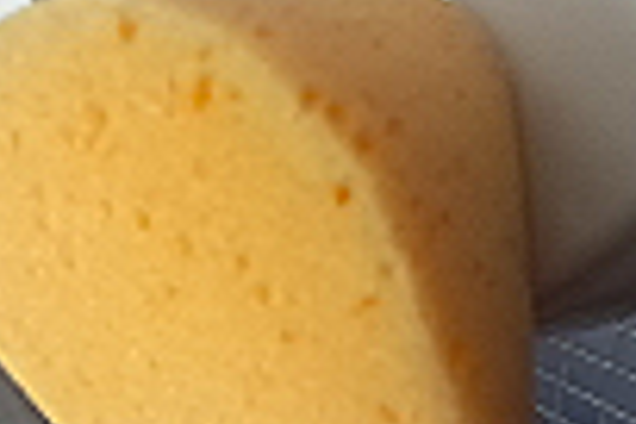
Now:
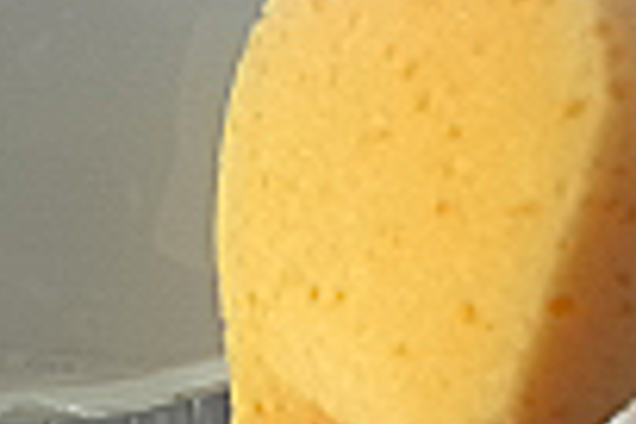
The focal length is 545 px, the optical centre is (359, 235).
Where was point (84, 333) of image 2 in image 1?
out of view
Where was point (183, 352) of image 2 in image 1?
out of view
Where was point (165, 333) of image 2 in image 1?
out of view
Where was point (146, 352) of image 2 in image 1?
out of view
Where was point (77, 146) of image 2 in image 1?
out of view
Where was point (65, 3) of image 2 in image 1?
out of view
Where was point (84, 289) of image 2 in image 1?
out of view
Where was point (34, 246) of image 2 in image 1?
out of view
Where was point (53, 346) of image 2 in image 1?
out of view
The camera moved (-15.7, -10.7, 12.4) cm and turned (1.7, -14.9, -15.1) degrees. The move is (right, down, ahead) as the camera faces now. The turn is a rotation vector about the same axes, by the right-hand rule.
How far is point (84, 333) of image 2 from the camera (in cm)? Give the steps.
Match in image 1: out of view, so can't triangulate
Estimated depth ~ 28.7 cm
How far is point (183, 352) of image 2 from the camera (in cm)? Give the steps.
Match in image 1: out of view, so can't triangulate
Estimated depth ~ 30.4 cm
